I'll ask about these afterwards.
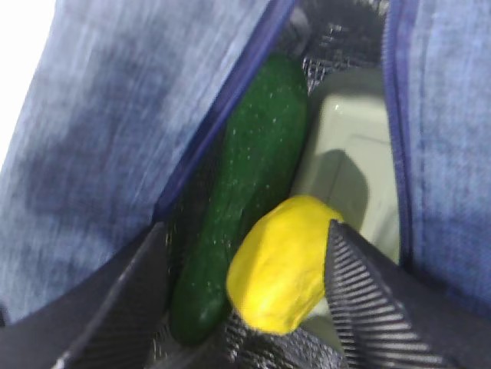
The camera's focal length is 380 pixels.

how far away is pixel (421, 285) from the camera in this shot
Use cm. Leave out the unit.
8.2
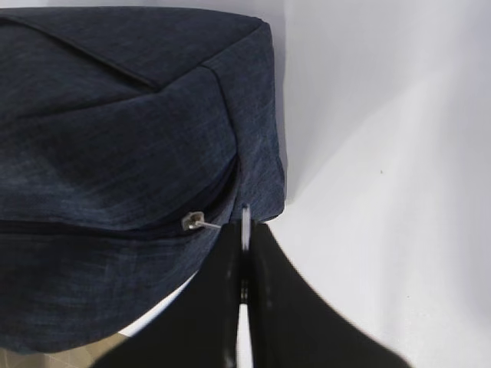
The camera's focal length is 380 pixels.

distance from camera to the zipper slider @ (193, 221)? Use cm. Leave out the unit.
15.7
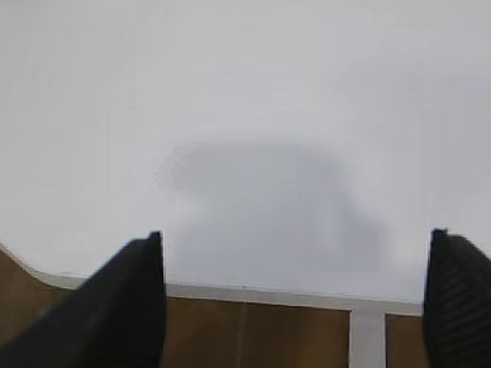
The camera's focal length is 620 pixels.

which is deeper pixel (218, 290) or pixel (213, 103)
pixel (213, 103)
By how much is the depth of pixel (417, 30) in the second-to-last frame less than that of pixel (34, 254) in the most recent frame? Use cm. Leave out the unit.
11.3
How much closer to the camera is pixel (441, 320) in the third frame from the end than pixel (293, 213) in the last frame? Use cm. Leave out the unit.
28.6
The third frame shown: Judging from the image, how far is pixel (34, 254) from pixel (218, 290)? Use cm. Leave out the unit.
9.8
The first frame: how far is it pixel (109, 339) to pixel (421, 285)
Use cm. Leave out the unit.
6.6
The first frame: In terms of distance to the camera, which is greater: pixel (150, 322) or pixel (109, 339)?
pixel (150, 322)
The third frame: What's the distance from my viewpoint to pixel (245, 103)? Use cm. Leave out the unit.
39.6
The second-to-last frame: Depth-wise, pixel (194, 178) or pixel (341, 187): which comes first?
pixel (194, 178)
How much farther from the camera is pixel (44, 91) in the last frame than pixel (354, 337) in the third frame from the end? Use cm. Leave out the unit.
30.7
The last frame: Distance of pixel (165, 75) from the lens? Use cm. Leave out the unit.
40.8
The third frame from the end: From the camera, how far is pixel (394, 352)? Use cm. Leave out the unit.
7.0
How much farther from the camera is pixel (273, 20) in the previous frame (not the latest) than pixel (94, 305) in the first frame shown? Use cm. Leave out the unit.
18.6
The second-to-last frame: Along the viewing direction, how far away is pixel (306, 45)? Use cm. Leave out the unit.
25.7
